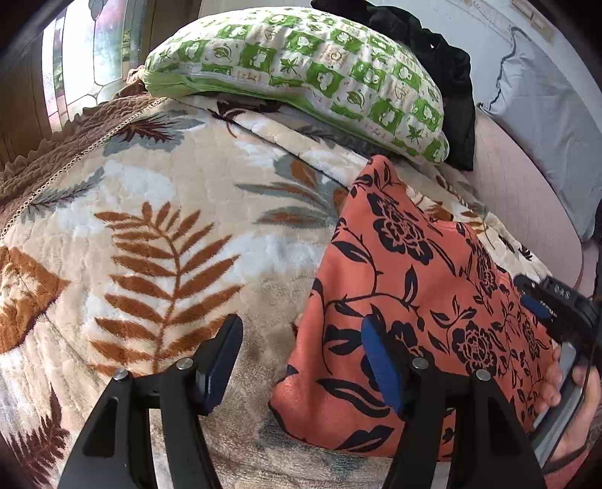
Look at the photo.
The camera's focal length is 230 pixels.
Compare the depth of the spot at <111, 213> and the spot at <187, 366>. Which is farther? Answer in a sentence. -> The spot at <111, 213>, it's more distant.
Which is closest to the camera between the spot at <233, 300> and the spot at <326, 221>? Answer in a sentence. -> The nearer one is the spot at <233, 300>.
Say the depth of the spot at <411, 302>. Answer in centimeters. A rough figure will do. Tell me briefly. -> 16 cm from the camera.
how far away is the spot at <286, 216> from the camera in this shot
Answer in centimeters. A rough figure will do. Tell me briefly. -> Around 20 cm.
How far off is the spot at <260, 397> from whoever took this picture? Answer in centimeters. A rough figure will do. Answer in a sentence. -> The camera is 12 cm from the spot at <260, 397>.
